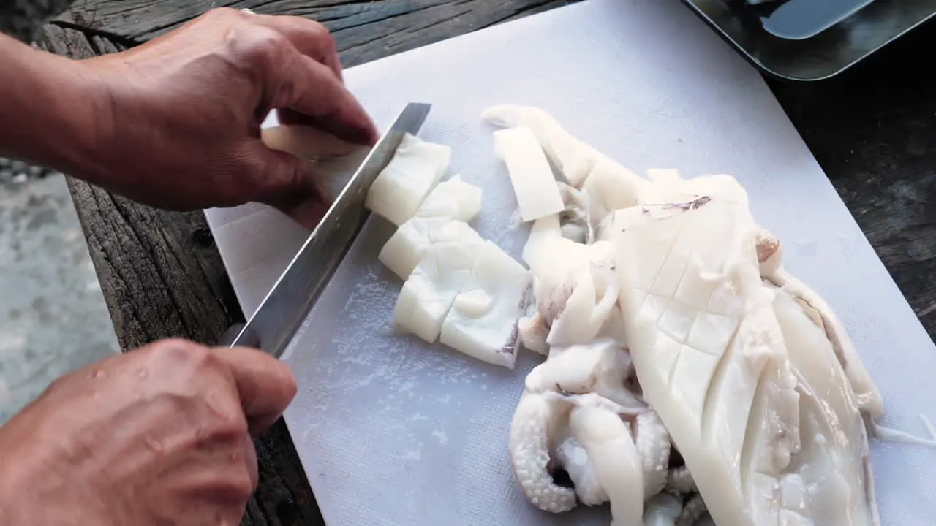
Guess how far the sliced squid piece at (488, 309) is from the lens. Report lengths in mm. Answer in JSON.

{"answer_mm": 592}

Looking at the sliced squid piece at (488, 309), how wide is it in mm? Answer in JSON.

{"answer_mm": 33}

The sliced squid piece at (488, 309) — real length in mm? Answer in JSON.

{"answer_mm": 53}

Before I do anything, I need to know how wide the scored squid flesh at (741, 370) is. Report lengths in mm. Answer in JSON.

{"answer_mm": 80}

